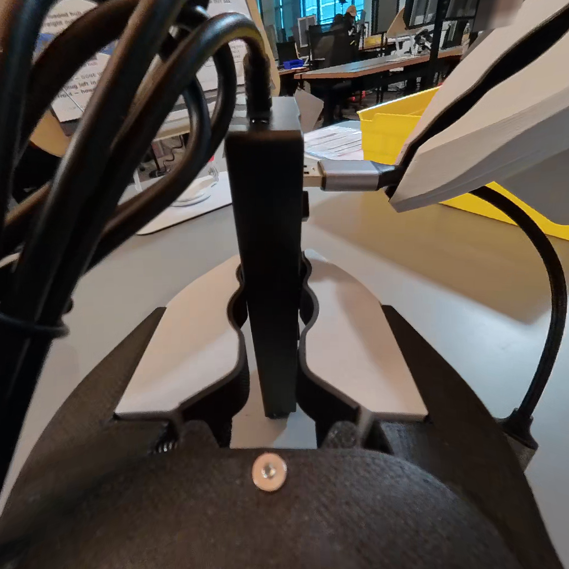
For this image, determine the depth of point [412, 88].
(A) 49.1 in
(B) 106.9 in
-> (B) 106.9 in
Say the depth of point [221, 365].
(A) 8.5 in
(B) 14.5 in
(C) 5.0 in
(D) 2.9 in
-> (D) 2.9 in
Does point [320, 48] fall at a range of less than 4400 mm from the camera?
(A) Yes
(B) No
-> (A) Yes
